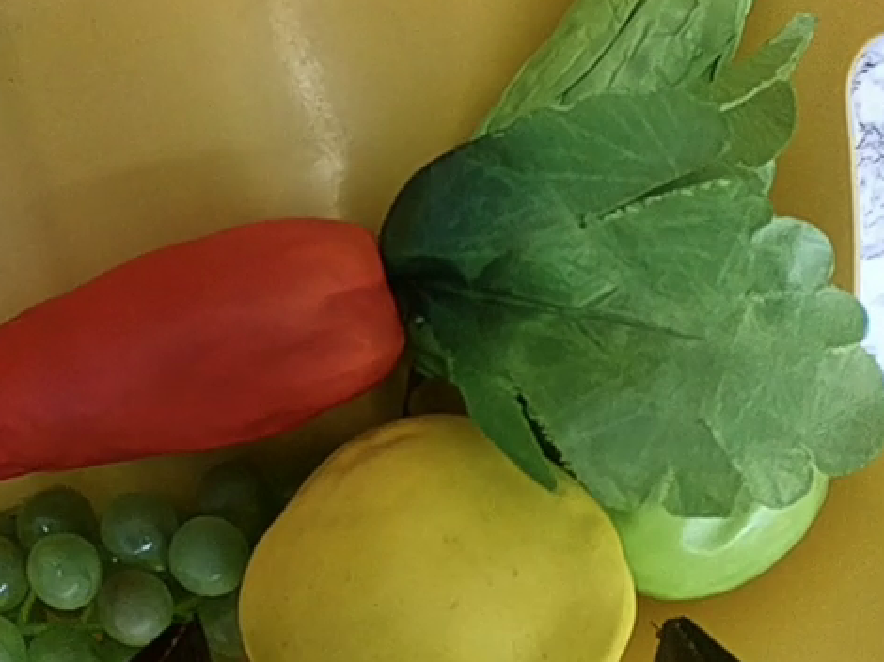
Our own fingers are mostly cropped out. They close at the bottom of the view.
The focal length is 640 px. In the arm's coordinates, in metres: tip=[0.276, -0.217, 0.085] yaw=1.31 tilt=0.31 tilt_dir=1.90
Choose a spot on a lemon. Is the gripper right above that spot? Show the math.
Lemon: pixel (439, 604)
Going straight down, the gripper lands at: (429, 660)
Offset right in the picture ≈ 0.003 m
Offset up in the picture ≈ 0.010 m
Picture right, in the arm's axes = (cos(yaw), sin(yaw)) = (cos(1.31), sin(1.31)) = (0.258, 0.966)
Picture up, in the arm's axes = (-sin(yaw), cos(yaw)) = (-0.966, 0.258)
Move = offset right * picture right + offset up * picture up = 0.003 * (0.258, 0.966) + 0.010 * (-0.966, 0.258) = (-0.009, 0.005) m
Target = tip + move = (0.276, -0.217) + (-0.009, 0.005) = (0.267, -0.212) m
Length of the move = sqrt((-0.009)^2 + 0.005^2) = 0.010 m
Lined up (within 0.02 m)? 0.010 < 0.02, so yes
